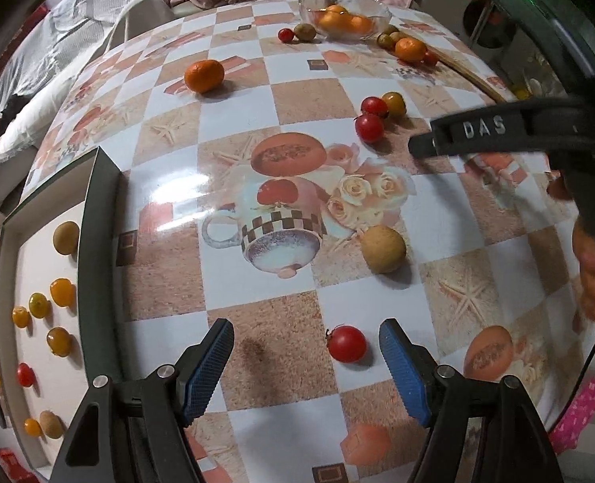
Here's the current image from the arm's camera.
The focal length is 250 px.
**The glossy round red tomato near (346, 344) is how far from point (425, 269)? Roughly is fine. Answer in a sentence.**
The straight-line distance between point (425, 269) and the glossy round red tomato near (346, 344) is 7 centimetres.

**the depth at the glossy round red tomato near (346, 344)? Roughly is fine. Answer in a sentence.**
The glossy round red tomato near (346, 344) sits 11 centimetres from the camera.

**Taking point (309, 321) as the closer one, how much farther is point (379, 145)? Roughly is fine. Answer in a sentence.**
Along the depth axis, point (379, 145) lies beyond point (309, 321) by 4 centimetres.

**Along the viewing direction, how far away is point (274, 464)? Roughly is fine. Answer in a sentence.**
The estimated depth of point (274, 464) from the camera is 10 centimetres.

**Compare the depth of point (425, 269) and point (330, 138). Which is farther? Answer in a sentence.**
Of point (425, 269) and point (330, 138), the one farther from the camera is point (330, 138).

